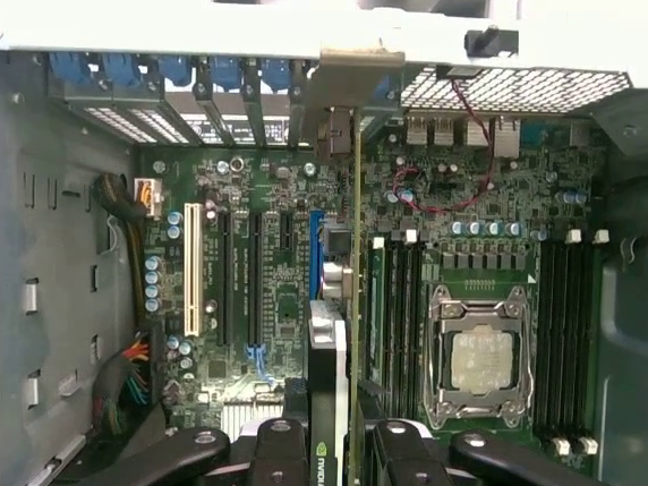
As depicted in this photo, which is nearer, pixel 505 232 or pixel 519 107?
pixel 519 107

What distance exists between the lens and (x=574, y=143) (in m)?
0.29

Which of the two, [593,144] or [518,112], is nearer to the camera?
[518,112]

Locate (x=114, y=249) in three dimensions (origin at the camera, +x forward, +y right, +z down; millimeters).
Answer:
(264, -126, 4)

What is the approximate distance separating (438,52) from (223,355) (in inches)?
9.02

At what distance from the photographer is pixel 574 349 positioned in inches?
12.66

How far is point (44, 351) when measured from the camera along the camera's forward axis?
0.608ft

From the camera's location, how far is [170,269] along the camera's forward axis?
0.963 ft

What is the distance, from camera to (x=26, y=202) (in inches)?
6.74

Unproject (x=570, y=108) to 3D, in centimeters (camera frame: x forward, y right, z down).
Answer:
(26.9, 14.6, -8.0)

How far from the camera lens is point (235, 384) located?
301 mm

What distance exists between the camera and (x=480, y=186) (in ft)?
1.03

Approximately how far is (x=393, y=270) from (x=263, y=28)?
0.19 meters

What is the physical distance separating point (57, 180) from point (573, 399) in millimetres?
356

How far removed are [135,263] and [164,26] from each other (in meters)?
0.18

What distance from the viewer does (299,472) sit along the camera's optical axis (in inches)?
3.33

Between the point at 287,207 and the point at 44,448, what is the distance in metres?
0.19

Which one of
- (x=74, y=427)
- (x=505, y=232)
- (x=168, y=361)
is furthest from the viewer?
(x=505, y=232)

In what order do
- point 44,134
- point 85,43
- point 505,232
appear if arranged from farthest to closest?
1. point 505,232
2. point 44,134
3. point 85,43

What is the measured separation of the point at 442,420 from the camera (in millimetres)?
314

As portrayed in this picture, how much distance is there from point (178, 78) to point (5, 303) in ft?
0.35

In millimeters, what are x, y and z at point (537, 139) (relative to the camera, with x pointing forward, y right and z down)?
(311, 147, -71)

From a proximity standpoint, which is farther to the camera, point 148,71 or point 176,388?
point 176,388
